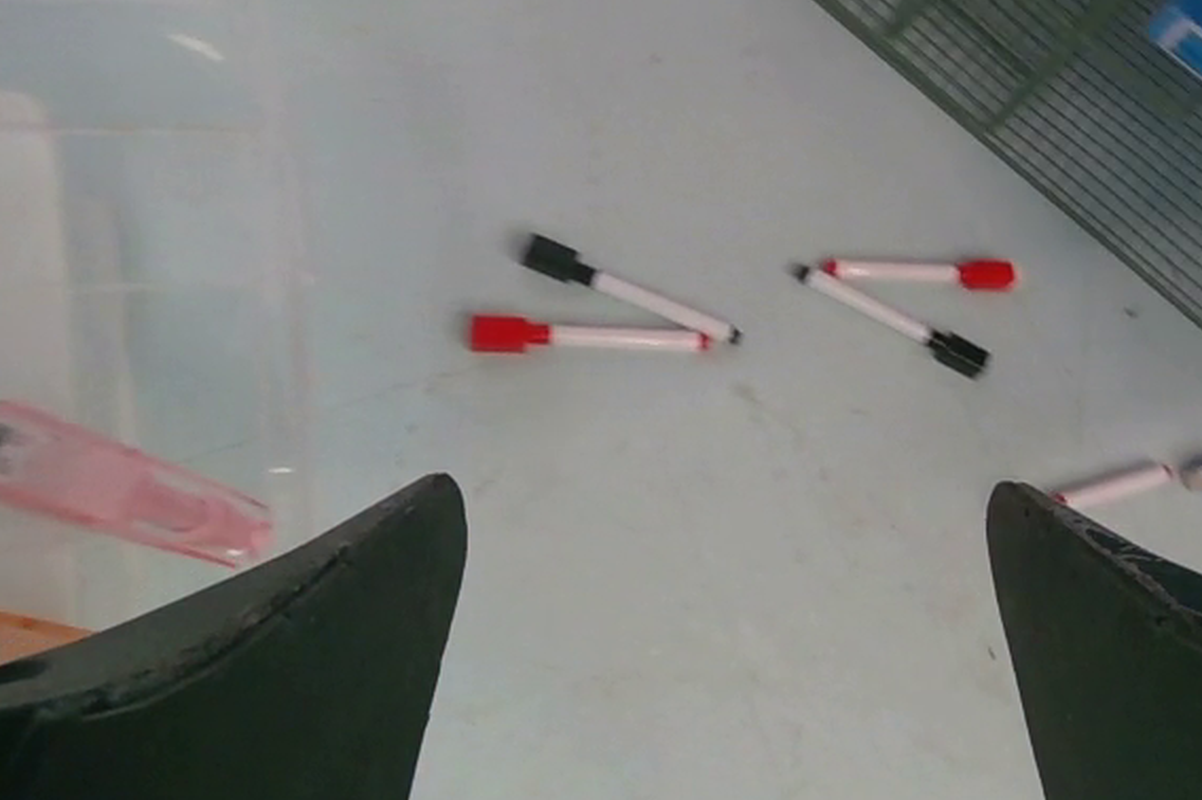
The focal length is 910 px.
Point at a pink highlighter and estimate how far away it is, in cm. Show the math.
Location: (62, 473)
Edge pixels: (108, 533), (133, 449)
Size in the image = √((133 − 108)² + (533 − 449)²) = 88 px
Real size ≈ 2.4 cm
Distance = focal length × real size ÷ size in the image = 910 × 2.4 ÷ 88 = 24.8 cm
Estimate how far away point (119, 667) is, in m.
0.075
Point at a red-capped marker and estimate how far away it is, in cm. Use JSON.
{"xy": [985, 274], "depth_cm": 47.1}
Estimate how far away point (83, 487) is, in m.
0.251
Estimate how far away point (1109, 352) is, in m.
0.492
